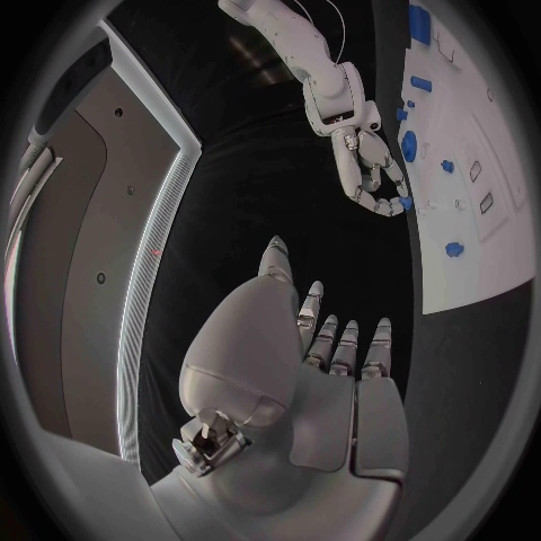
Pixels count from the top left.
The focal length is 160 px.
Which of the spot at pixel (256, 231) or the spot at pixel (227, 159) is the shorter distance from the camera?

The spot at pixel (256, 231)

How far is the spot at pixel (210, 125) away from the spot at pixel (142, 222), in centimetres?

102.0 centimetres

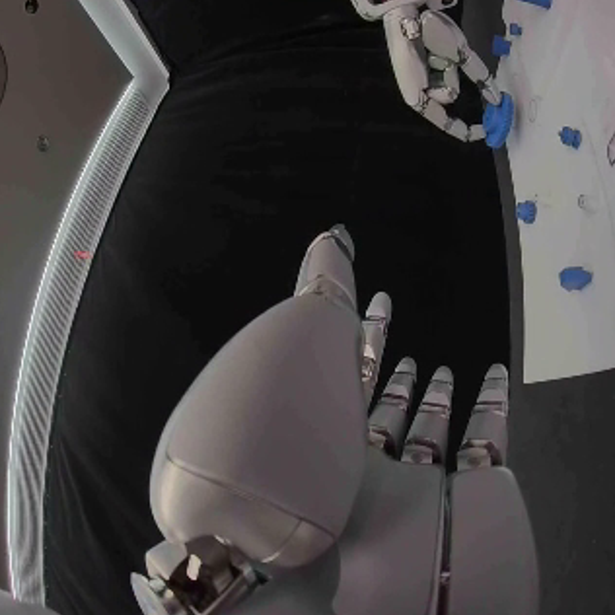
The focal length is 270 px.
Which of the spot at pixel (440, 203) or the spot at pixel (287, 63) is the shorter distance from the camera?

The spot at pixel (440, 203)

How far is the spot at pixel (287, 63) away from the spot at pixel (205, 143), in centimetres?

47.9 centimetres

